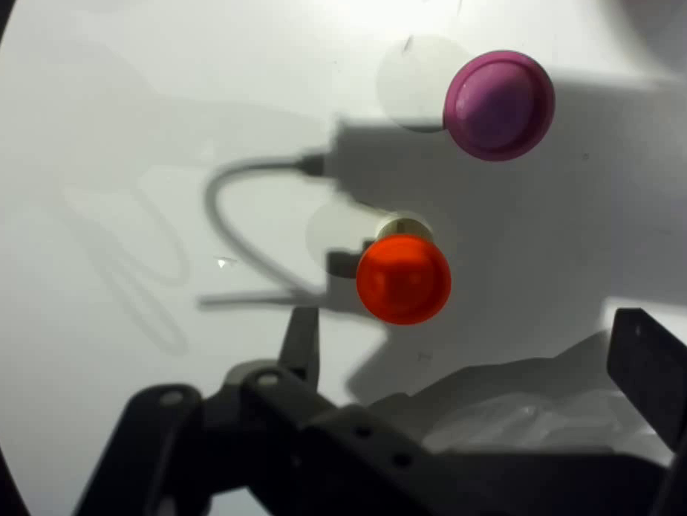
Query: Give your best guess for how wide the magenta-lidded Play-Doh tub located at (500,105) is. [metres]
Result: Measured across, the magenta-lidded Play-Doh tub located at (500,105) comes to 0.05 m.
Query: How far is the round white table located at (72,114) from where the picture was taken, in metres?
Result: Along the camera's viewing axis, the round white table located at (72,114) is 0.33 m out.
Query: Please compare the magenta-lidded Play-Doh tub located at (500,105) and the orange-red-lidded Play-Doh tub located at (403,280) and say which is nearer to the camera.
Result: Between the magenta-lidded Play-Doh tub located at (500,105) and the orange-red-lidded Play-Doh tub located at (403,280), the lens is nearest to the magenta-lidded Play-Doh tub.
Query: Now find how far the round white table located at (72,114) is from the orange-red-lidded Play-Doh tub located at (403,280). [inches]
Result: Going straight from the orange-red-lidded Play-Doh tub located at (403,280) to the round white table located at (72,114) covers 9 in.
